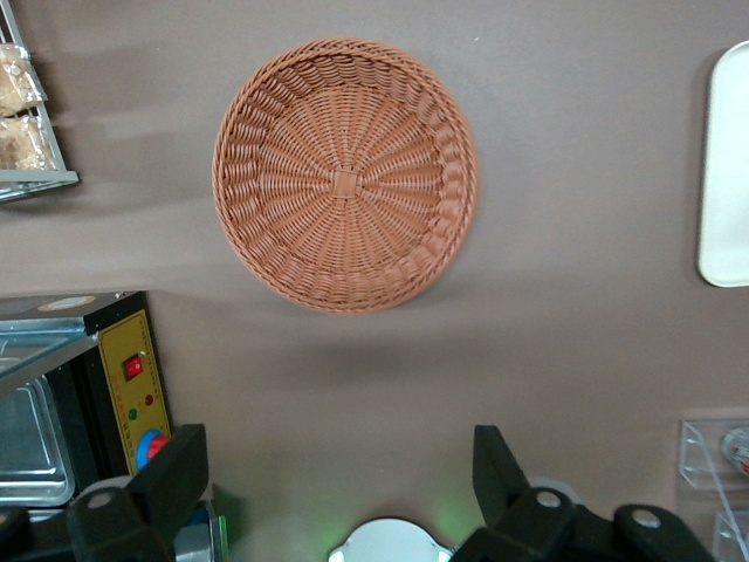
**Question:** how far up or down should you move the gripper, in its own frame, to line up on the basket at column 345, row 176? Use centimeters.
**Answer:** Shift 11.9 cm up.

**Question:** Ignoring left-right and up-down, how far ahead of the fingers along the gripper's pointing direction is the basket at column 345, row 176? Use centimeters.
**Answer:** 39.3 cm ahead.

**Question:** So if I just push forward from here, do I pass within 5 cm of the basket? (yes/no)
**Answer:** No

